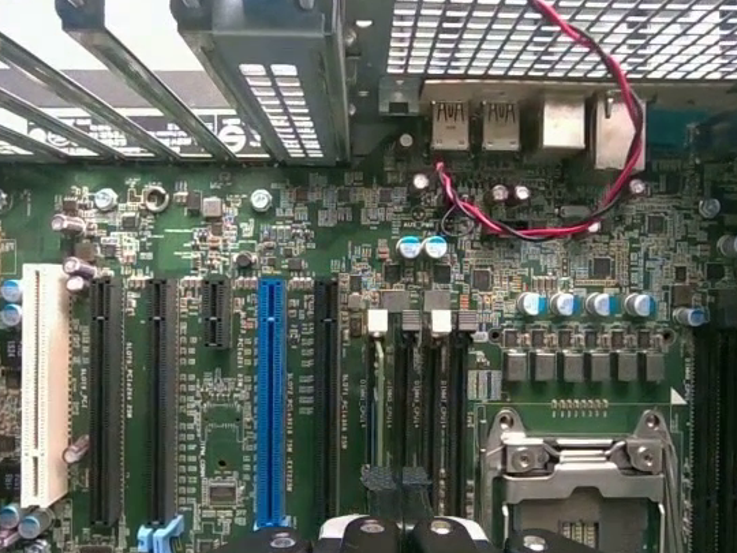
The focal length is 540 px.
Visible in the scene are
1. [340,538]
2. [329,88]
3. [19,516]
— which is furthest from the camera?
[19,516]

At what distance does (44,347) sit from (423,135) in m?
0.158

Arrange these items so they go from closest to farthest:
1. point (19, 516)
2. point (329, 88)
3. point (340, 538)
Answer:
point (340, 538)
point (329, 88)
point (19, 516)

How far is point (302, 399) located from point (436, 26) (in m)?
0.136

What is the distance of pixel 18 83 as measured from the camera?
126 mm

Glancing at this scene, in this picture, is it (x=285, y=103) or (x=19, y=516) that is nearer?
(x=285, y=103)

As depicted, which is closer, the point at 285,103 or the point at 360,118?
the point at 285,103

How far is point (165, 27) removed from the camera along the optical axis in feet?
0.326

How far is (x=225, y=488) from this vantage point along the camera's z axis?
20.3 centimetres

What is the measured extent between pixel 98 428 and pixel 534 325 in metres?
0.167

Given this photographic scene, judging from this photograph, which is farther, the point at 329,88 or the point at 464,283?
the point at 464,283

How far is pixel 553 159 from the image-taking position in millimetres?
194

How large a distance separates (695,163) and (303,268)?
0.157m

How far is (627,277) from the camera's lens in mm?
206

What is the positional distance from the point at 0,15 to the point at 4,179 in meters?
0.130

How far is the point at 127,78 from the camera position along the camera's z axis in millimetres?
121

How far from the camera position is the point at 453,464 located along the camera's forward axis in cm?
20.2

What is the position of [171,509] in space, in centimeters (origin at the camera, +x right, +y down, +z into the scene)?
(-7.4, 8.7, 19.9)

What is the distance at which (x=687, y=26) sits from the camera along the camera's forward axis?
5.29 inches

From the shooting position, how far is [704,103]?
0.606 ft

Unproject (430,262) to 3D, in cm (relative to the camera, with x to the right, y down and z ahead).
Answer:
(2.4, -0.5, 20.6)

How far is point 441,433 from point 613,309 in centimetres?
8.0

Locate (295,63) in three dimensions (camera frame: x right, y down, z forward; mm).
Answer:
(-15, -43, 108)
